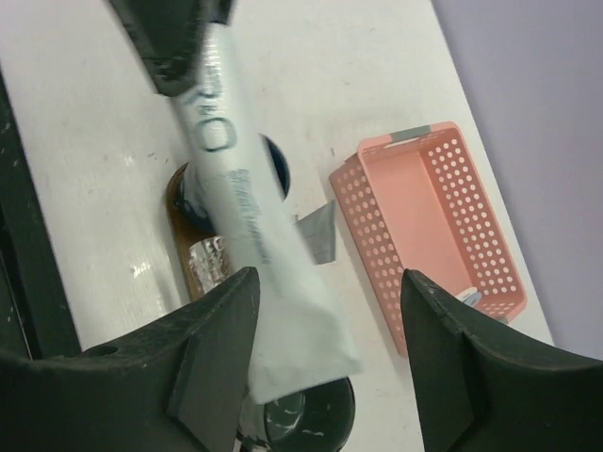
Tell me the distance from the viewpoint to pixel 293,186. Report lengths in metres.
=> About 0.531m
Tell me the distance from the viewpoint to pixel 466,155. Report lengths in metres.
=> About 0.595m
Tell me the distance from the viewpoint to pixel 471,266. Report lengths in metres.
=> About 0.631m
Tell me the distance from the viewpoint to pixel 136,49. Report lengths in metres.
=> About 0.136m
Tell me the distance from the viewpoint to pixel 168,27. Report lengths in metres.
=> About 0.135m
